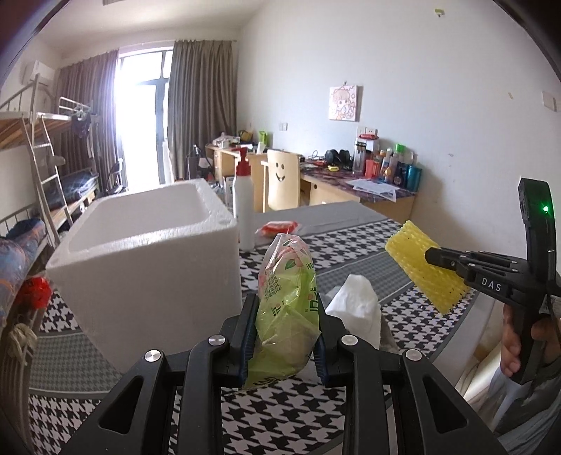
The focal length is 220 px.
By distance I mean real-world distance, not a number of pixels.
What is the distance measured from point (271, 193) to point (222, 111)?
8.927 feet

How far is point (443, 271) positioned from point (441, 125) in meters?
1.18

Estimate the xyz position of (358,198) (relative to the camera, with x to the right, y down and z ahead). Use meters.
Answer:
(0.313, -0.187, 0.836)

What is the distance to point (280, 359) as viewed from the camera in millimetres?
77

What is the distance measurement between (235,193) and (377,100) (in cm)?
136.8

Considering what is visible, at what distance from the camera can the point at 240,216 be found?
0.39 m

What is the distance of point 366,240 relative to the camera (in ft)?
1.63

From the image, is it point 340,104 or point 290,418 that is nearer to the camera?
point 290,418

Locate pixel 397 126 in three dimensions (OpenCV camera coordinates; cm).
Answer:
(73.0, -74.8, 108.0)

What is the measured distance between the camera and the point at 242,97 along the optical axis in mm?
2888

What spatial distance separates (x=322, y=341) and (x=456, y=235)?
4.229ft

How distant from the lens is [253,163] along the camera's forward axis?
1788 millimetres

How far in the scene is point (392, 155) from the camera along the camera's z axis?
3.705 feet

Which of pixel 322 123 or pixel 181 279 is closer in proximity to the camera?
pixel 181 279

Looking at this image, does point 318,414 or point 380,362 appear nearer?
point 380,362

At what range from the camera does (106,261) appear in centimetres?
11.6

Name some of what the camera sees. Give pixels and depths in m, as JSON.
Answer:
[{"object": "green plastic tissue pack", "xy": [286, 308], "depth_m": 0.085}, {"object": "open white foam box", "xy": [147, 252], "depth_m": 0.131}, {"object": "white paper towel", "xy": [357, 308], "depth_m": 0.199}, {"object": "sleeve", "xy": [420, 265], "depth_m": 0.205}]

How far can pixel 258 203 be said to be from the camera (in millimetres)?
2019
